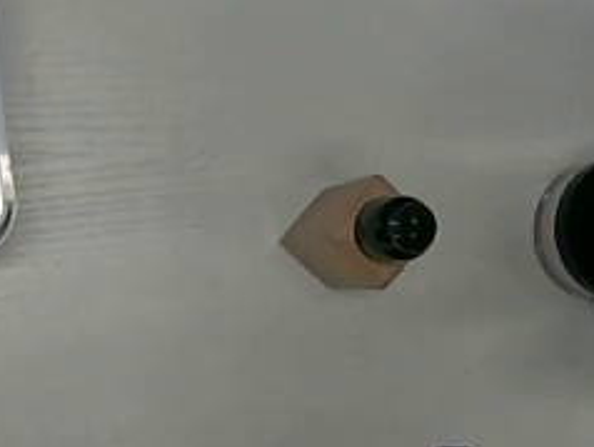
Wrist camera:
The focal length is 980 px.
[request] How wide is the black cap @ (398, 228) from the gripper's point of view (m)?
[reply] About 0.026 meters.
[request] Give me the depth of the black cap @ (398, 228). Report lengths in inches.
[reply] About 12.8 inches.
